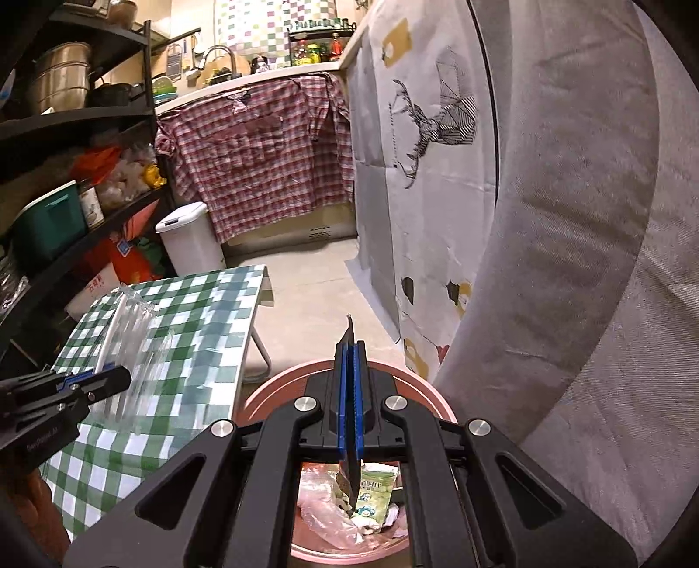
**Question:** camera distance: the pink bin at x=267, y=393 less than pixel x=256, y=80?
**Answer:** yep

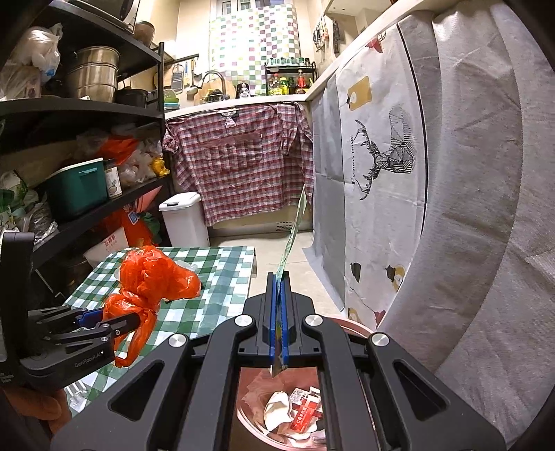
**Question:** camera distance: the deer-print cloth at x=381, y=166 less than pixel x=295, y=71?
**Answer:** yep

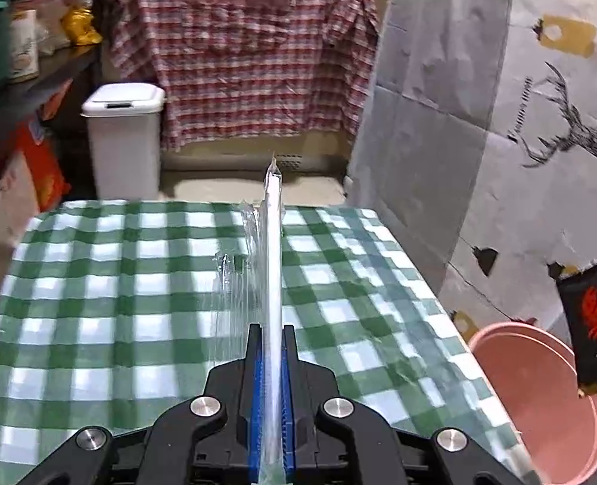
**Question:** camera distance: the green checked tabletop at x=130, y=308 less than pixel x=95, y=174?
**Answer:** yep

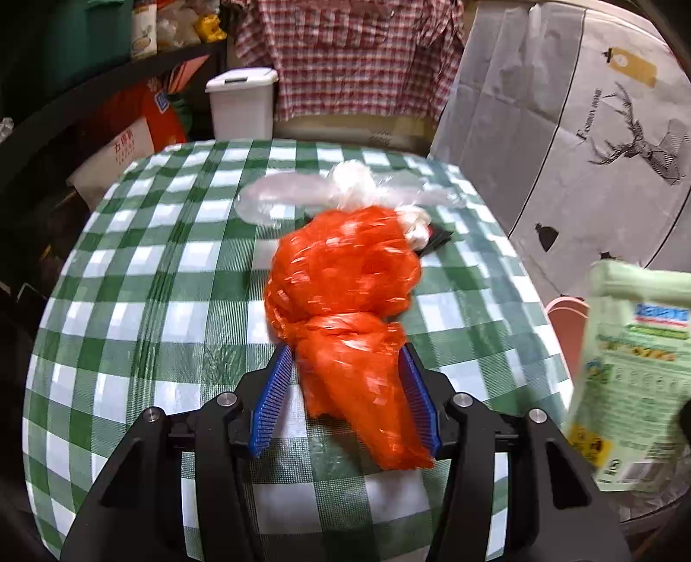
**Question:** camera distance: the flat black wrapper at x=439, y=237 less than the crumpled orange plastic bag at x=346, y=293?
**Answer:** nope

